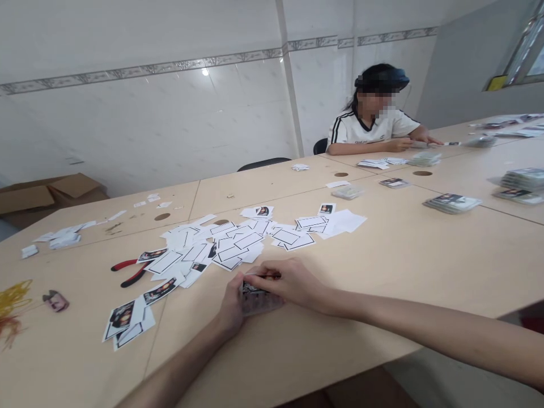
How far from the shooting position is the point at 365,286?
272 mm

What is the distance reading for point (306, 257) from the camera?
1.159 ft

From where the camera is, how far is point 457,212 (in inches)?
15.47

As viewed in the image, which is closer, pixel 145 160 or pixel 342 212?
pixel 342 212

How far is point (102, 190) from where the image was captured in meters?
1.872

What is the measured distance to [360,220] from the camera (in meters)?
0.432

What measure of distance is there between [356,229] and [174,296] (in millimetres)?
404

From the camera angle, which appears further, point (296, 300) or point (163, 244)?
point (163, 244)

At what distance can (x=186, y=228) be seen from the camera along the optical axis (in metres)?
0.532

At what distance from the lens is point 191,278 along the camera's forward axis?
35.5 centimetres

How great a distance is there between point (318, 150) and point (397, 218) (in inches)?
45.95

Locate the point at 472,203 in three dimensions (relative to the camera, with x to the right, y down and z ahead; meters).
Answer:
(0.463, -0.003, 0.400)

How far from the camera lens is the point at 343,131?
1.010m

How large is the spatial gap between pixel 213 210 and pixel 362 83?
108.1 centimetres

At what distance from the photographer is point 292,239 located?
404 mm

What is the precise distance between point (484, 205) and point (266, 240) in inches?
20.52

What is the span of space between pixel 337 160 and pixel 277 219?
0.637 metres

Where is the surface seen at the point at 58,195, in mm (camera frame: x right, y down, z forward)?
(-1776, -93, 1535)

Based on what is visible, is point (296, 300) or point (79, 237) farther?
point (79, 237)

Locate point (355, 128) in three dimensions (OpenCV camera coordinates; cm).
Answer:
(48.6, -57.9, 102.3)

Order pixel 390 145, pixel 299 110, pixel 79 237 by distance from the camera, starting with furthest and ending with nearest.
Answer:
1. pixel 299 110
2. pixel 390 145
3. pixel 79 237

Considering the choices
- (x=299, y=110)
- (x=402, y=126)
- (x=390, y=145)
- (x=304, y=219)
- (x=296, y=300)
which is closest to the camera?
(x=296, y=300)

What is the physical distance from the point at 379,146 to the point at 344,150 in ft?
0.525
